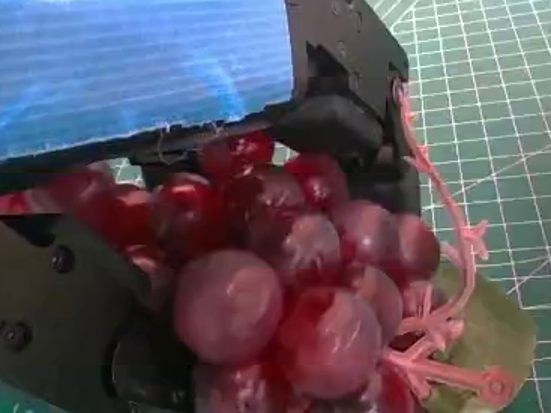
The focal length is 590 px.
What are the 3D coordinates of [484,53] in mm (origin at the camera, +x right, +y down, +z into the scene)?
(82, -60, 230)

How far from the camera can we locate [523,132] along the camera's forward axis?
18.9cm

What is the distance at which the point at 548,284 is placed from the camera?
14.3 cm

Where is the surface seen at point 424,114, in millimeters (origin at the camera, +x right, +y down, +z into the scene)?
(53, -32, 209)

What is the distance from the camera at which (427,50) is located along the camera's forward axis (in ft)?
0.79

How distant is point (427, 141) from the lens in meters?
0.20

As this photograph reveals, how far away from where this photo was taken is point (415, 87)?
223 mm

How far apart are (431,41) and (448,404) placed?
0.582 ft

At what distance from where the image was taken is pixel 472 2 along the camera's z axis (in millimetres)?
264

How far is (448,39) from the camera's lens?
244 millimetres

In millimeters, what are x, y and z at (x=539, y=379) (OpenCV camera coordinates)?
(58, 38, 125)

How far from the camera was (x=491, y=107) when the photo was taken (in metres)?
0.20

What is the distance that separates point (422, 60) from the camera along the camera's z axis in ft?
0.78

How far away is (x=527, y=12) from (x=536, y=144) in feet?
0.30
